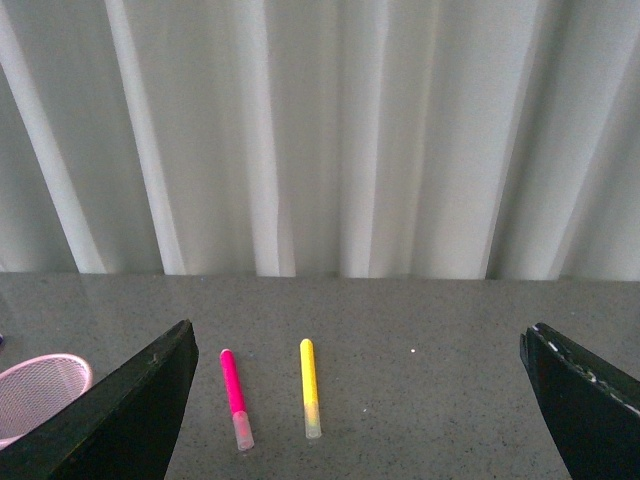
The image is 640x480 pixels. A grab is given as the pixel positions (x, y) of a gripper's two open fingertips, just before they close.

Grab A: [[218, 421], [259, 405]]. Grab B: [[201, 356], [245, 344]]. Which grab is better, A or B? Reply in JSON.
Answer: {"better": "A", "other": "misses"}

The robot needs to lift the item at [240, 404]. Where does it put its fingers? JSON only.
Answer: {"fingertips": [[219, 400], [251, 391]]}

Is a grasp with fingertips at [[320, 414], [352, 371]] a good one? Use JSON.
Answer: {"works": false, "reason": "slips"}

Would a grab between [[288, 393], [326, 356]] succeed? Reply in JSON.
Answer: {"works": true}

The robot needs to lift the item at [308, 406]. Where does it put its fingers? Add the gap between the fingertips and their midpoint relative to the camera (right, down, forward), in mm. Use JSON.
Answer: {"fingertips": [[294, 382], [325, 380]], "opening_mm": 35, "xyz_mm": [-12, 156, 453]}

